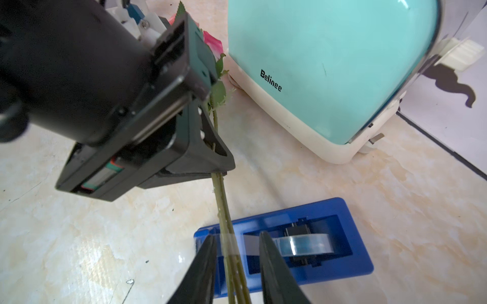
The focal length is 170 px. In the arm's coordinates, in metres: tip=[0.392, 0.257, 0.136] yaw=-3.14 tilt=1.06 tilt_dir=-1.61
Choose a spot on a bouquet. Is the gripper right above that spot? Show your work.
Bouquet: at (222, 205)
Spot straight below the gripper: (236, 246)
Error right in the image ≈ -0.010 m
Error up in the image ≈ 0.026 m
Image right, in the arm's axes = (cos(yaw), sin(yaw)) = (cos(-3.14), sin(-3.14)) = (-1.000, -0.002)
Image up, in the arm's axes = (-sin(yaw), cos(yaw)) = (0.002, -1.000)
Move = error right × image right + error up × image up = -0.010 × (-1.000, -0.002) + 0.026 × (0.002, -1.000) = (0.010, -0.026) m
Goal = tip + move = (0.392, 0.257) + (0.010, -0.026) = (0.402, 0.231) m
Distance to move = √(0.010² + (-0.026)²) = 0.028 m
Lined up (within 0.02 m)? 0.028 ≥ 0.02, so no
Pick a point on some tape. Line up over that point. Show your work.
Tape: at (306, 244)
Spot straight below the gripper: (236, 246)
Error right in the image ≈ 0.055 m
Error up in the image ≈ 0.005 m
Image right, in the arm's axes = (cos(yaw), sin(yaw)) = (cos(-3.14), sin(-3.14)) = (-1.000, -0.002)
Image up, in the arm's axes = (-sin(yaw), cos(yaw)) = (0.002, -1.000)
Move = error right × image right + error up × image up = 0.055 × (-1.000, -0.002) + 0.005 × (0.002, -1.000) = (-0.055, -0.005) m
Goal = tip + move = (0.392, 0.257) + (-0.055, -0.005) = (0.337, 0.252) m
Distance to move = √((-0.055)² + (-0.005)²) = 0.055 m
Lined up to begin with (within 0.02 m)? 0.055 ≥ 0.02, so no
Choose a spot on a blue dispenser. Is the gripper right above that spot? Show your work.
Blue dispenser: at (355, 236)
Spot straight below the gripper: (236, 246)
Error right in the image ≈ 0.109 m
Error up in the image ≈ 0.013 m
Image right, in the arm's axes = (cos(yaw), sin(yaw)) = (cos(-3.14), sin(-3.14)) = (-1.000, -0.002)
Image up, in the arm's axes = (-sin(yaw), cos(yaw)) = (0.002, -1.000)
Move = error right × image right + error up × image up = 0.109 × (-1.000, -0.002) + 0.013 × (0.002, -1.000) = (-0.109, -0.013) m
Goal = tip + move = (0.392, 0.257) + (-0.109, -0.013) = (0.283, 0.244) m
Distance to move = √((-0.109)² + (-0.013)²) = 0.110 m
Lined up (within 0.02 m)? 0.110 ≥ 0.02, so no
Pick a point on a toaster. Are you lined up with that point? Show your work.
Toaster: at (329, 65)
Spot straight below the gripper: (236, 246)
Error right in the image ≈ 0.091 m
Error up in the image ≈ 0.152 m
Image right, in the arm's axes = (cos(yaw), sin(yaw)) = (cos(-3.14), sin(-3.14)) = (-1.000, -0.002)
Image up, in the arm's axes = (-sin(yaw), cos(yaw)) = (0.002, -1.000)
Move = error right × image right + error up × image up = 0.091 × (-1.000, -0.002) + 0.152 × (0.002, -1.000) = (-0.091, -0.152) m
Goal = tip + move = (0.392, 0.257) + (-0.091, -0.152) = (0.301, 0.105) m
Distance to move = √((-0.091)² + (-0.152)²) = 0.177 m
Lined up (within 0.02 m)? 0.177 ≥ 0.02, so no
